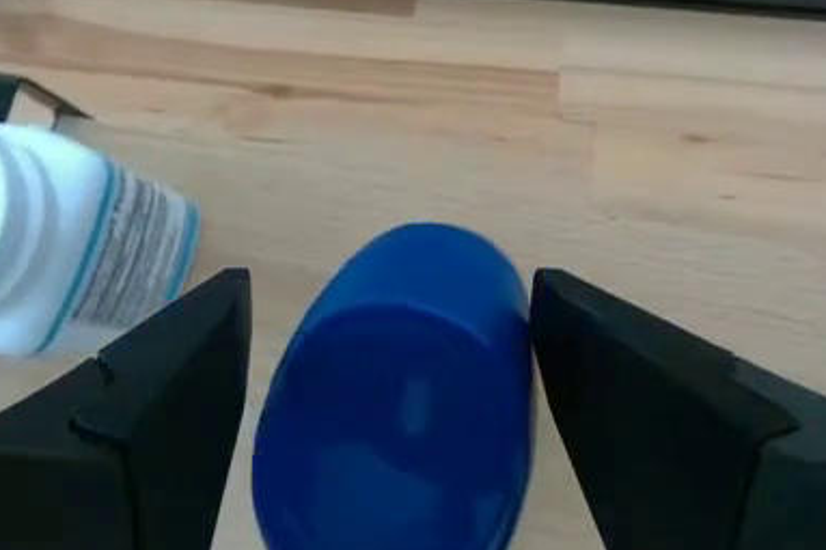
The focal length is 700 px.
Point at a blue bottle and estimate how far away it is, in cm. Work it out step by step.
Location: (393, 428)
Edges: (270, 391), (529, 391)
Apparent size = 529 - 270 = 259 px
Actual size ~ 3.4 cm
Distance = focal length * actual size / apparent size = 700 * 3.4 / 259 = 9.2 cm
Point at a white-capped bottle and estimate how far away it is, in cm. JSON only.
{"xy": [9, 242], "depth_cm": 13.6}
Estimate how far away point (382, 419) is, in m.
0.092
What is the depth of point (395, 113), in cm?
35.8
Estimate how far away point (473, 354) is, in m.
0.089
